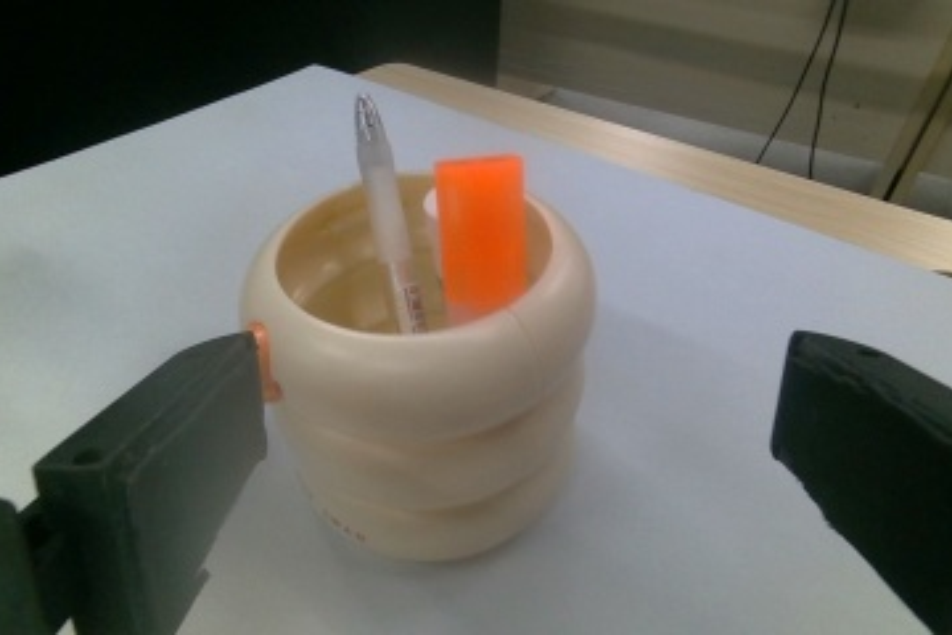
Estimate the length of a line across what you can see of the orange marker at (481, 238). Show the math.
True size ~ 2.3 cm
Endpoints: (439, 241), (524, 236)
Size in the image = sqrt((524 - 439)**2 + (241 - 236)**2) = 85 px
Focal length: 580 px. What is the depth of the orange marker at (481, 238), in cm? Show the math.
Distance from the camera = focal length * true size / size in the image = 580 * 2.3 / 85 = 15.7 cm
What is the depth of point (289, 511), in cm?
20.8
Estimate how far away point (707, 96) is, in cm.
135.9
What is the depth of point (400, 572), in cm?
19.1
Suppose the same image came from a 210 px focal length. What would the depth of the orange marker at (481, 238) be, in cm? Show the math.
Distance from the camera = focal length * true size / size in the image = 210 * 2.3 / 85 = 5.7 cm
